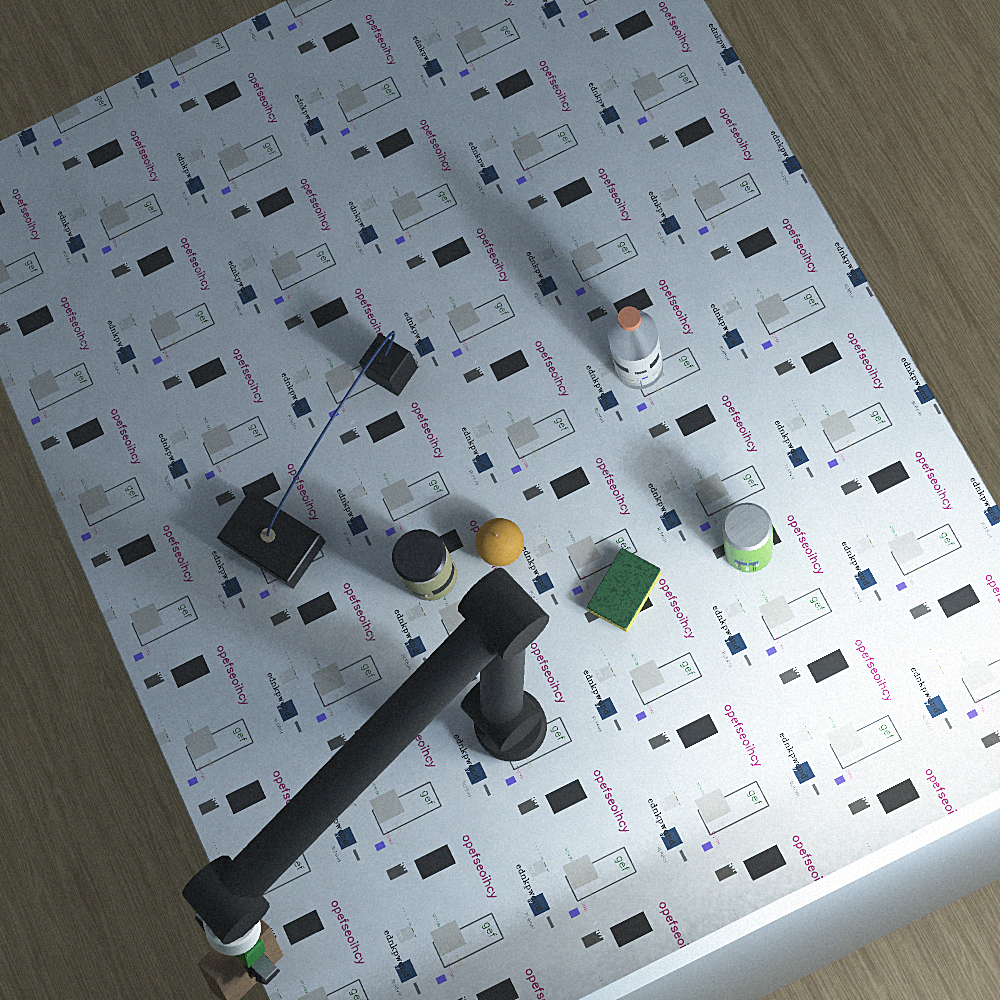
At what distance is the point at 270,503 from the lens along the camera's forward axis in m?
3.246

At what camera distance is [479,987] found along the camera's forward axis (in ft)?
10.045

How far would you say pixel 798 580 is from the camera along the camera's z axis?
3.161 m

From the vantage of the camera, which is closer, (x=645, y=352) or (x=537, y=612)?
(x=537, y=612)

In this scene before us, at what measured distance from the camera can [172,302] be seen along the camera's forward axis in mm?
3394

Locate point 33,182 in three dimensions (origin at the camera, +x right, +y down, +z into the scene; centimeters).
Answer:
(-69.4, -47.3, 347.7)

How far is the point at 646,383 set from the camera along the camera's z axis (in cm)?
324.8

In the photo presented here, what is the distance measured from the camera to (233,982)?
118.62 inches

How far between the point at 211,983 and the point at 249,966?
0.314 feet

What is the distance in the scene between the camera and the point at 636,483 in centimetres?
322.8

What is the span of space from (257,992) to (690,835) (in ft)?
3.635

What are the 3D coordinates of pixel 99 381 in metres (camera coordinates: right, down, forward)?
(-0.578, -0.171, 3.373)

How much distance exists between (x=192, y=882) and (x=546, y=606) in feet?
2.162

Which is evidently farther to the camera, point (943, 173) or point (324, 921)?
point (943, 173)

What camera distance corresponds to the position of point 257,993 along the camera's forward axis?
3892mm

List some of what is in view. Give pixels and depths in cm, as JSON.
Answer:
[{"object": "can", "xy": [748, 537], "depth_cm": 306.1}, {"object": "sponge", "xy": [624, 589], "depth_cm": 316.2}]

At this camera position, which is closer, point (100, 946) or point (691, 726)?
point (691, 726)

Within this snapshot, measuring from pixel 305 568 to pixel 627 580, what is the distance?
450mm
